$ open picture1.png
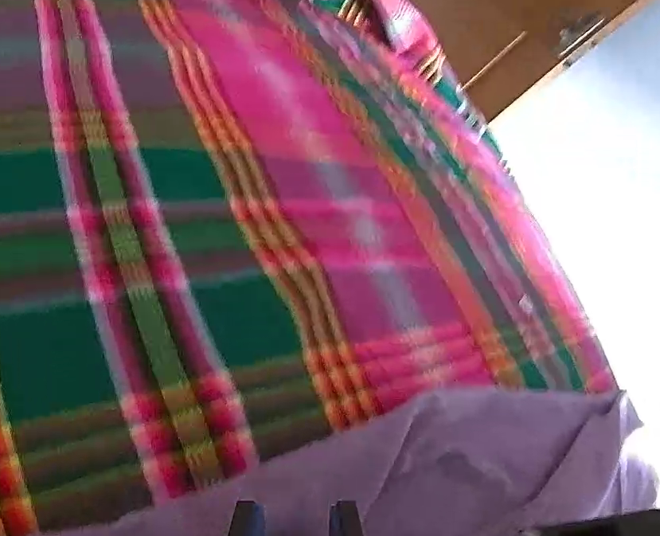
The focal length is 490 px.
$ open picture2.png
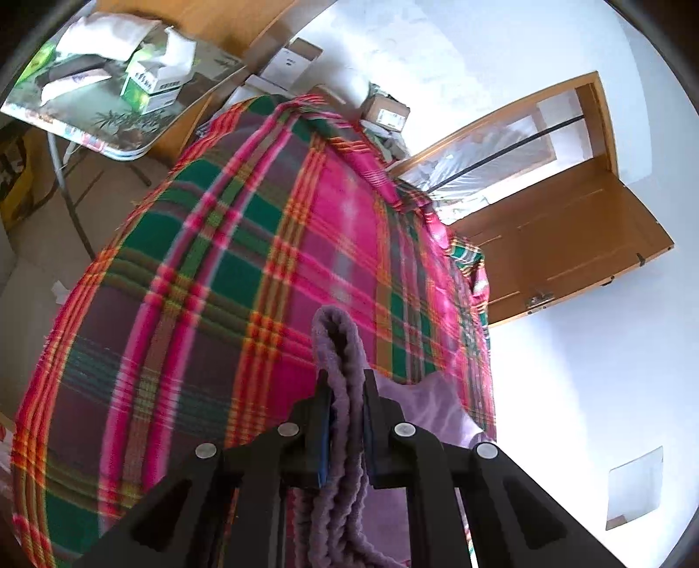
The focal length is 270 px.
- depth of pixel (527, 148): 54 in
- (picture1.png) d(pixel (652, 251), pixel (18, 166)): 59 in
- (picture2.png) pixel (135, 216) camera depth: 6 in
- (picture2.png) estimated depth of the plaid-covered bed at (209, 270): 7 in
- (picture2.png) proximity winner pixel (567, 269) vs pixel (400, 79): Pixel (400, 79)
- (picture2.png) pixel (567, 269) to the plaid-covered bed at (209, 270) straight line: 66 in
